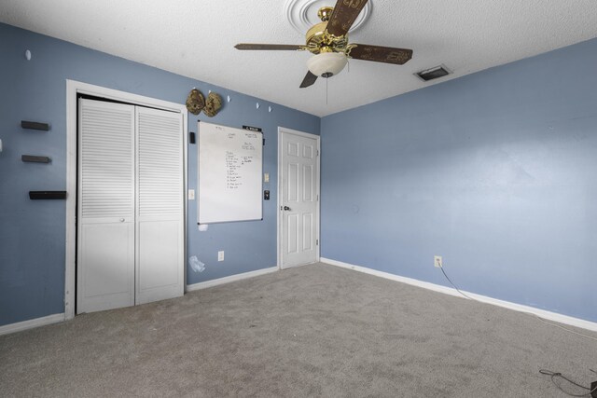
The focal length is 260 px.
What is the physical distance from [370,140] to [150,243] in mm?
3197

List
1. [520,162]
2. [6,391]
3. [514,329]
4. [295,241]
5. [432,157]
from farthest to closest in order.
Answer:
1. [295,241]
2. [432,157]
3. [520,162]
4. [514,329]
5. [6,391]

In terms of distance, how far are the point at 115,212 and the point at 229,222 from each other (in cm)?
126

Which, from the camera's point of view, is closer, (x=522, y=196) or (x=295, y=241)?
(x=522, y=196)

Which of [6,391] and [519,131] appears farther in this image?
[519,131]

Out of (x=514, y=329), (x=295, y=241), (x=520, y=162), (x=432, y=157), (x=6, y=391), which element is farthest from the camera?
(x=295, y=241)

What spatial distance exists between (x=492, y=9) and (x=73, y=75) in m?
3.55

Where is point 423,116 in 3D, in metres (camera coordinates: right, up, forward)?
(1.60, 1.06, 3.33)

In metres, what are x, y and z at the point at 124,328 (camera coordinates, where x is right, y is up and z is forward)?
(-1.48, -1.11, 2.21)

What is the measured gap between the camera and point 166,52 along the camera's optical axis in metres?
2.51

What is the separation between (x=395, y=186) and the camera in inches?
142

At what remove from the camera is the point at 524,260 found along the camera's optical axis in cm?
260

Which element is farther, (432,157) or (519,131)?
(432,157)

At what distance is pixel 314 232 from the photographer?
14.8 ft

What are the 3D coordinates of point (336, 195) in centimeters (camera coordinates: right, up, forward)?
(64, 6, 435)

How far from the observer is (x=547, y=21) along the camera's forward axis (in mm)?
2043

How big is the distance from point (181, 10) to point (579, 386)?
3658mm

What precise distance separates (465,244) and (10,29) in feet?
15.7

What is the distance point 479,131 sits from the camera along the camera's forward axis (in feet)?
9.44

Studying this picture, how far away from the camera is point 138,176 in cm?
269

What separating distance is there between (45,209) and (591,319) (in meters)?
4.87

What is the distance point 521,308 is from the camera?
259 cm

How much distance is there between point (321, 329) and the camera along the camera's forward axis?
2.21m
